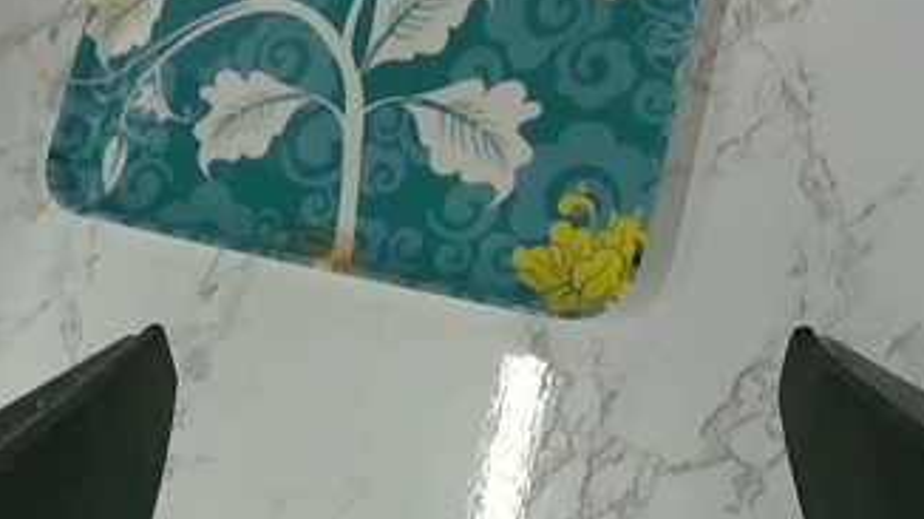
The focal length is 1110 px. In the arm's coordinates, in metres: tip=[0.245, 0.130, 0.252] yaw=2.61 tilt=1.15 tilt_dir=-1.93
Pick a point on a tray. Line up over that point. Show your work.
Tray: at (449, 191)
Going straight down, the gripper lands at: (740, 440)
Error right in the picture ≈ -0.101 m
Error up in the picture ≈ 0.094 m
Picture right, in the arm's axes = (cos(yaw), sin(yaw)) = (cos(2.61), sin(2.61)) = (-0.862, 0.507)
Picture up, in the arm's axes = (-sin(yaw), cos(yaw)) = (-0.507, -0.862)
Move = error right * picture right + error up * picture up = -0.101 * (-0.862, 0.507) + 0.094 * (-0.507, -0.862) = (0.039, -0.132) m
Goal = tip + move = (0.245, 0.130) + (0.039, -0.132) = (0.284, -0.002) m
Distance to move = sqrt(0.039^2 + (-0.132)^2) = 0.138 m
Lined up already (within 0.02 m)? 0.138 >= 0.02, so no
